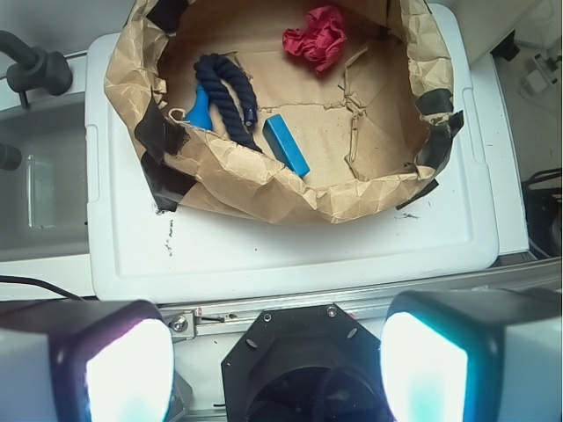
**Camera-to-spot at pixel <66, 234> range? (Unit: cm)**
I'd say 29.4 centimetres.

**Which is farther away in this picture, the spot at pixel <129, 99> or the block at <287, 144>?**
I think the block at <287, 144>.

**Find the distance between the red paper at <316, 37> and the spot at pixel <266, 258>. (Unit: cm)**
Roughly 22.1 centimetres.

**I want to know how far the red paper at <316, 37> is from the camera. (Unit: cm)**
Roughly 27.3 centimetres.

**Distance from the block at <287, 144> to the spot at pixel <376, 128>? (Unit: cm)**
roughly 10.1 centimetres

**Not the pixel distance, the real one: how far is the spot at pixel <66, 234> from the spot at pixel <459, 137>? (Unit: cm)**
Approximately 42.6 centimetres.

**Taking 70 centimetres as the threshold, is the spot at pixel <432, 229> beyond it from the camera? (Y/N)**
N

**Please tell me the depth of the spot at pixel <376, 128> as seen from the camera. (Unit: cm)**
It's roughly 29.7 centimetres from the lens.

